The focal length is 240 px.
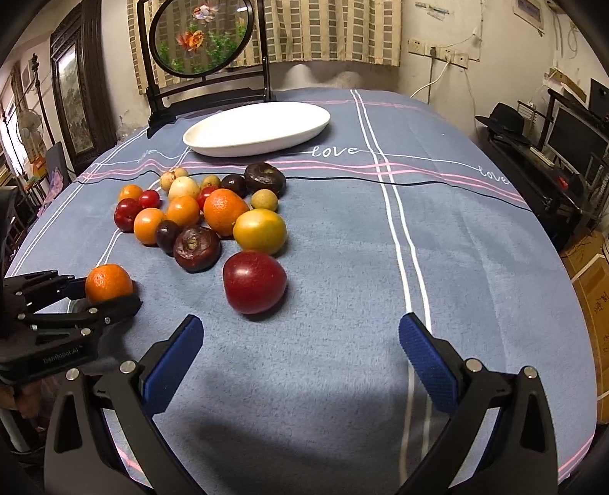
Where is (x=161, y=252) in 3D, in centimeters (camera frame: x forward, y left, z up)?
(19.5, 13.5, -0.5)

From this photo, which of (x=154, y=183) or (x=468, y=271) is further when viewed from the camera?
(x=154, y=183)

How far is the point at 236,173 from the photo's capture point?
28.2 centimetres

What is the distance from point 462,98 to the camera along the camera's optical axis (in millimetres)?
850

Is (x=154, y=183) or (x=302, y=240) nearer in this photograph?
(x=302, y=240)

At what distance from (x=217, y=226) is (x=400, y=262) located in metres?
0.15

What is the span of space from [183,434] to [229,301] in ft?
0.31

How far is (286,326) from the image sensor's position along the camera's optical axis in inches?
5.78

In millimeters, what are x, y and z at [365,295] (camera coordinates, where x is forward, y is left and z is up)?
(157, -42, -33)

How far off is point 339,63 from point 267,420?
50.13 inches

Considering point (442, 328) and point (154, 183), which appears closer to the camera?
point (442, 328)

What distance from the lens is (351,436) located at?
9.5cm

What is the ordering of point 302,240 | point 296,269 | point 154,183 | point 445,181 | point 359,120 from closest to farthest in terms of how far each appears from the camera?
point 296,269, point 302,240, point 445,181, point 154,183, point 359,120

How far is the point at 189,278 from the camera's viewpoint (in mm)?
175

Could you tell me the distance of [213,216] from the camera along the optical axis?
0.608 ft

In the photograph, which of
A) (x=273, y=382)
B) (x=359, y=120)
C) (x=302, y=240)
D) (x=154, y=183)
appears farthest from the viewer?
(x=359, y=120)

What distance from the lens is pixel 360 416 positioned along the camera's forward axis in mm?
103

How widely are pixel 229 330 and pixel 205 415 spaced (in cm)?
6.0

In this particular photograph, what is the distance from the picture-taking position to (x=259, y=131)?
382 millimetres

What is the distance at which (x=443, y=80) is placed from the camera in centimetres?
81.6

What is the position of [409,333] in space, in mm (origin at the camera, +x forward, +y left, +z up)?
(96, -49, -39)

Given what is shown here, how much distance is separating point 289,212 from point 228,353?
0.14 metres

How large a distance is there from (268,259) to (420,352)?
3.96 inches
